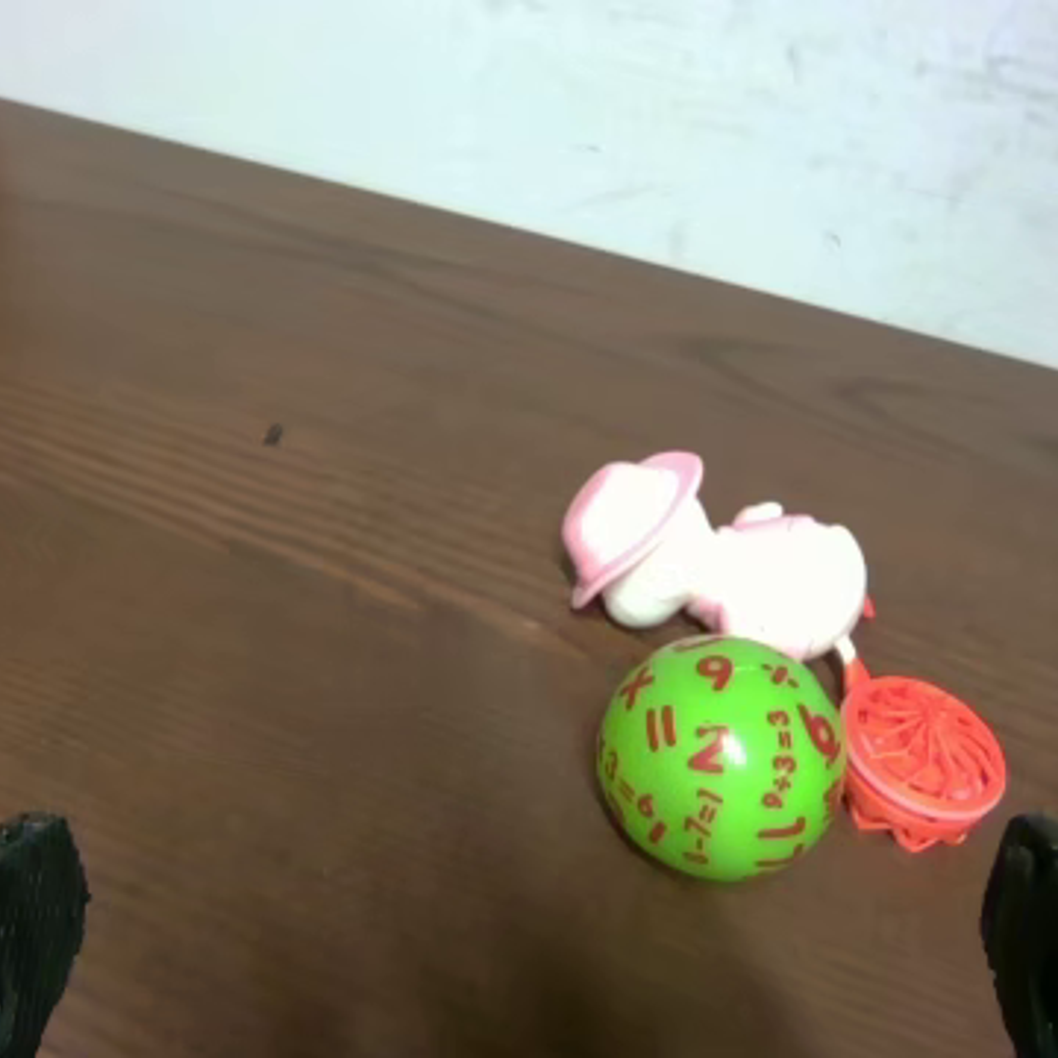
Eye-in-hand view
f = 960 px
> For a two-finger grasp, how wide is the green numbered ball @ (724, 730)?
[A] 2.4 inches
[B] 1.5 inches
[A]
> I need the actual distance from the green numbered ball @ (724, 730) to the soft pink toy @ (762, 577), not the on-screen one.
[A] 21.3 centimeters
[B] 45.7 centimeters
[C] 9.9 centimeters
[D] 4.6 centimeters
[C]
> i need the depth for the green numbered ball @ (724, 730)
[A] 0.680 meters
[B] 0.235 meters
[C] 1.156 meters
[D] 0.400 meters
[B]
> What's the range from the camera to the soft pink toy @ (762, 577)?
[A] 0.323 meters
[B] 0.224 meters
[A]
